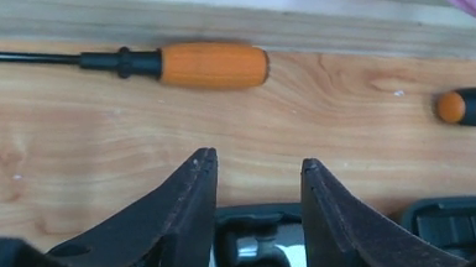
A person faces the camera. To push the screwdriver at 182,64 toward the hammer at 283,249, which way should they slide it, their left or right?
left
If this photo were flipped upside down, would the screwdriver at 182,64 appear below the hammer at 283,249?
yes
If the arm on the image's right takes whichever of the two is further right, which does it take, the screwdriver at 182,64 or the hammer at 283,249?
the hammer
